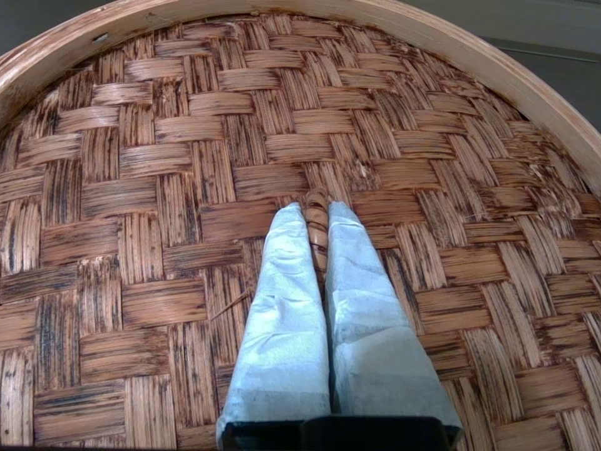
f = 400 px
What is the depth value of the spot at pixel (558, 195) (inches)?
around 6.3 inches
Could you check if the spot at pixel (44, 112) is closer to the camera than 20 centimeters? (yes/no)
yes
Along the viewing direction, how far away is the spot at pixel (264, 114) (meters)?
around 0.156 meters
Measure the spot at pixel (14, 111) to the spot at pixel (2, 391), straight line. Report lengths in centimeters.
around 10.2 centimeters
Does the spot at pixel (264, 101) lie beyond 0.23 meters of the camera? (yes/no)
no
